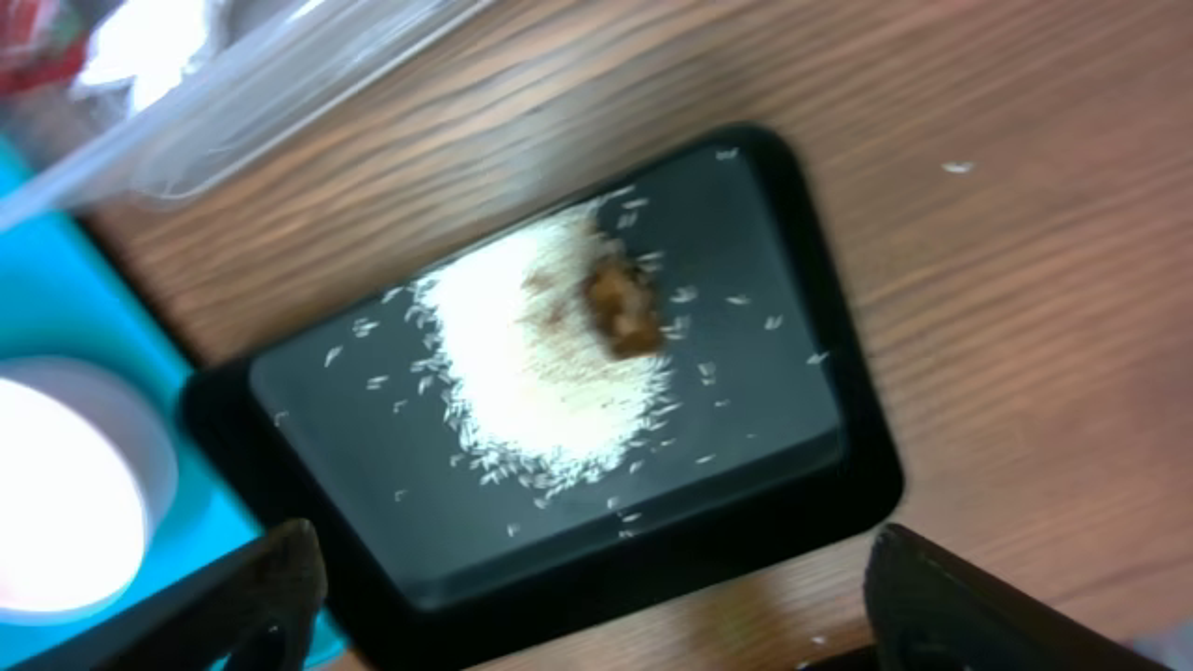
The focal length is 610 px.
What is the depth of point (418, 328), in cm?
27.5
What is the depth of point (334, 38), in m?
0.220
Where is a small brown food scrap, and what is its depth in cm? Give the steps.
Pixel: (619, 295)
Edge pixels: (604, 255), (641, 355)
Apparent size = √((641 - 604)² + (355 - 255)²) = 107 px
True size ≈ 4.5 cm
Depth = focal length × true size / apparent size = 610 × 4.5 / 107 = 25.7 cm
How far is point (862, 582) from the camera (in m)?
0.324
